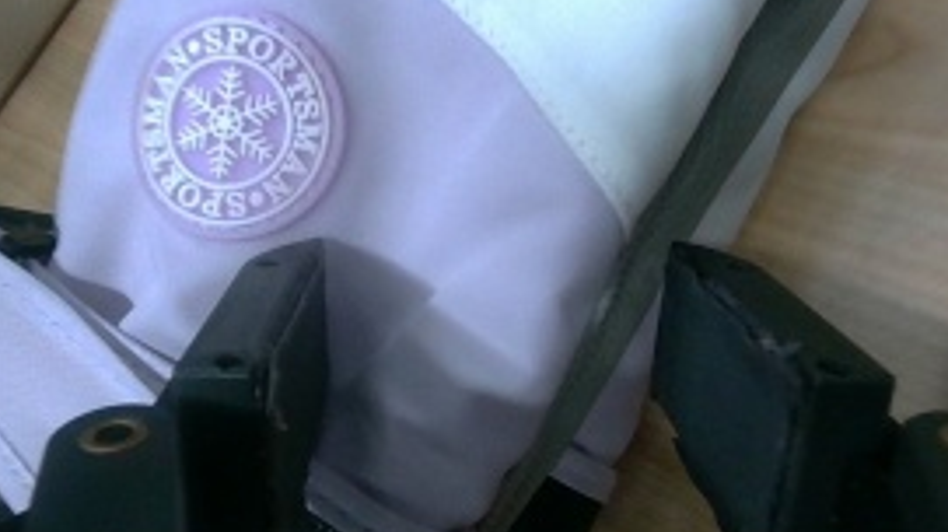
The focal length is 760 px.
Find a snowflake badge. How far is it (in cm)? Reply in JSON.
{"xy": [239, 124], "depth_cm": 10.3}
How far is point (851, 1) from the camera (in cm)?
13.1
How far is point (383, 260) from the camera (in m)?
0.099
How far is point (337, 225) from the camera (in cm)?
10.0
